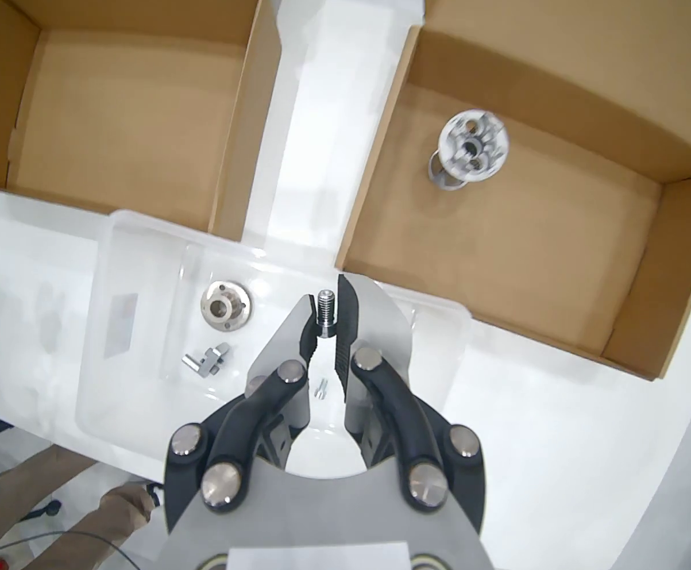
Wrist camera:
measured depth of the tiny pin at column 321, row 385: 0.319 metres.
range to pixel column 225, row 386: 0.320 metres.
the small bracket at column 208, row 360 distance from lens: 0.290 metres.
